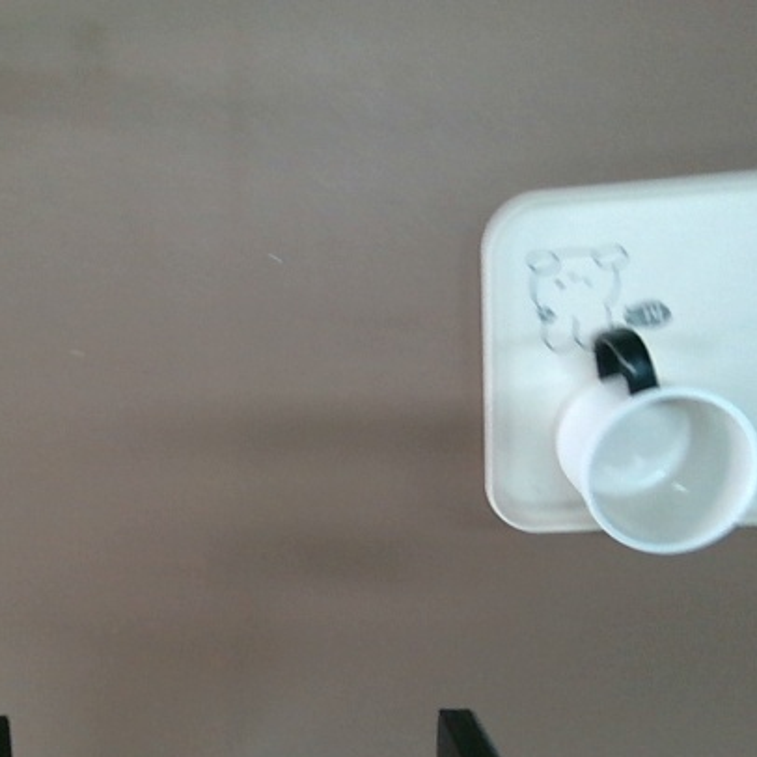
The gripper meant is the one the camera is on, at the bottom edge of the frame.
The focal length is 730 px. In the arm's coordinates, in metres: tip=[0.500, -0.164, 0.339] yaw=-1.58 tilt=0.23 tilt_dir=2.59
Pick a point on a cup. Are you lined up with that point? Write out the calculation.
Cup: at (659, 470)
Spot straight below the gripper: (320, 402)
Gap right in the picture ~ 0.227 m
Gap up in the picture ~ -0.045 m
Picture right, in the arm's axes = (cos(yaw), sin(yaw)) = (cos(-1.58), sin(-1.58)) = (-0.009, -1.000)
Picture up, in the arm's axes = (-sin(yaw), cos(yaw)) = (1.000, -0.009)
Move = gap right * picture right + gap up * picture up = 0.227 * (-0.009, -1.000) + (-0.045) * (1.000, -0.009) = (-0.047, -0.227) m
Goal = tip + move = (0.500, -0.164) + (-0.047, -0.227) = (0.453, -0.391) m
Distance to move = sqrt((-0.047)**2 + (-0.227)**2) = 0.232 m
Lined up (within 0.02 m)? 0.232 >= 0.02, so no
